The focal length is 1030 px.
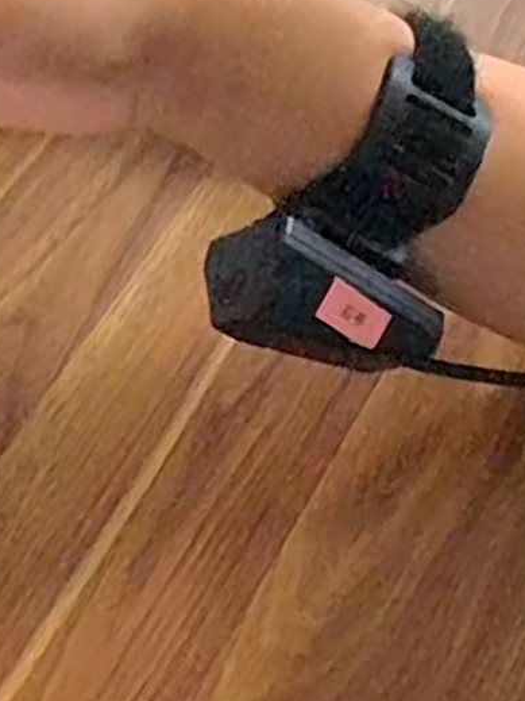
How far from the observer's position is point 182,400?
0.376 meters

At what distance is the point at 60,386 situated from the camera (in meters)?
0.375

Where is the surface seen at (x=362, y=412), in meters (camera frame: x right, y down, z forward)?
(0.037, 0.023, 0.375)

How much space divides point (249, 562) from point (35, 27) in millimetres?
201

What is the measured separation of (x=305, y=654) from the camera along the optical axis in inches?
13.37

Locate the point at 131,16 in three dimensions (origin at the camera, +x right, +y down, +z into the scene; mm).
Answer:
(-29, -73, 231)

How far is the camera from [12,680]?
0.331 meters

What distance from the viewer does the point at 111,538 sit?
1.159 feet

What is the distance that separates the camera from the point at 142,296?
39.2 cm

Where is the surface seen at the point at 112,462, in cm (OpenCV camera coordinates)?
(-5.3, 4.0, 36.5)

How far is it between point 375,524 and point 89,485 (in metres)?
0.102

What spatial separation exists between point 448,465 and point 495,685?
77 millimetres

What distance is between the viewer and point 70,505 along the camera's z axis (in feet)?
1.171

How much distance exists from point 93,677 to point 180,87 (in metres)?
0.190

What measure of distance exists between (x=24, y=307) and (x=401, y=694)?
195mm

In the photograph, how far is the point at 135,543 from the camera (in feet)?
1.157

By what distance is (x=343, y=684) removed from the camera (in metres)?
0.336

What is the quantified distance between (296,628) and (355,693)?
29mm
